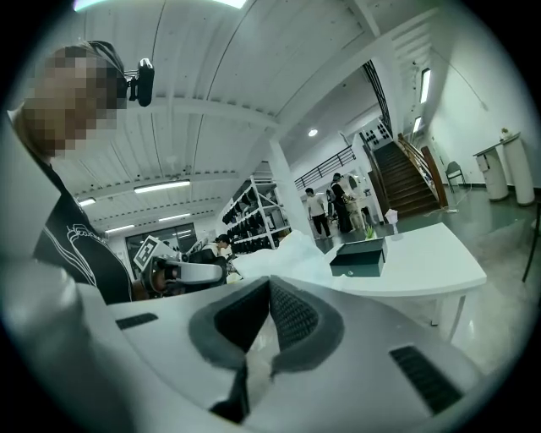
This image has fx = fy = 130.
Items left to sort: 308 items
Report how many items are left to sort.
308 items
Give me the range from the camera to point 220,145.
Roughly 218 cm.
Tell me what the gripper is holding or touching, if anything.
Something pale, perhaps white cloth or plastic
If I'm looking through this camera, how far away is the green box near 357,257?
Roughly 54 cm.
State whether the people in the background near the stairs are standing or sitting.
They are standing.
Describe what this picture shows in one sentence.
A fisheye view of a large white room with a staircase, a white table, shelves along one side, a few people standing in the background, and a person with a pixelated face wearing a head-mounted device close by on the left.
